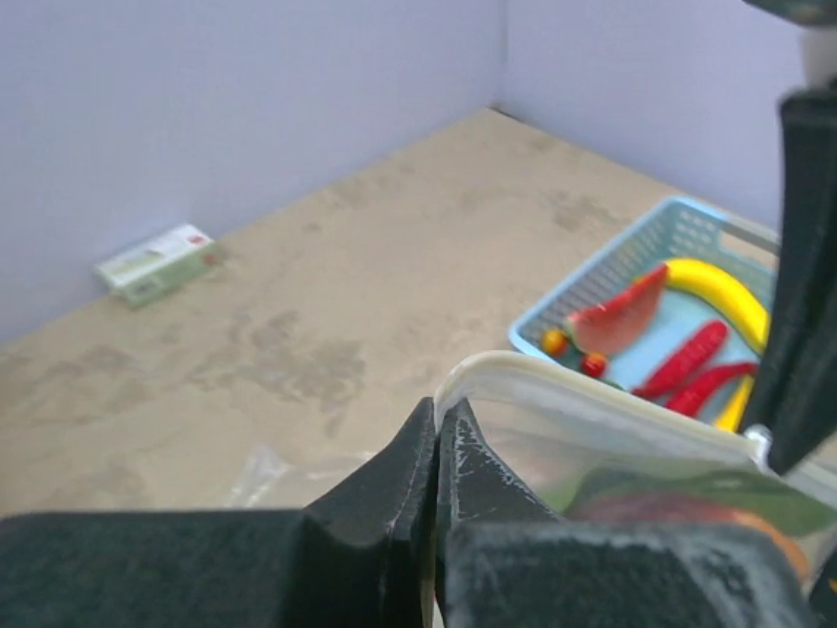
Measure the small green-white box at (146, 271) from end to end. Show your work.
Actual size ≈ 11.3 cm
Edges: (112, 289), (210, 240)
Size in pixels = √((210 - 112)² + (289 - 240)²) = 110 px
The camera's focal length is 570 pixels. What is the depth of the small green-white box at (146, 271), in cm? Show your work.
Distance = focal length × actual size / size in pixels = 570 × 11.3 / 110 = 58.6 cm
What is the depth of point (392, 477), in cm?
9.1
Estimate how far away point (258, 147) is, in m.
0.704
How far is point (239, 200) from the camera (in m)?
0.717
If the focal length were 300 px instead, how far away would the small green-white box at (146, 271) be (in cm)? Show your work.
Distance = focal length × actual size / size in pixels = 300 × 11.3 / 110 = 30.8 cm
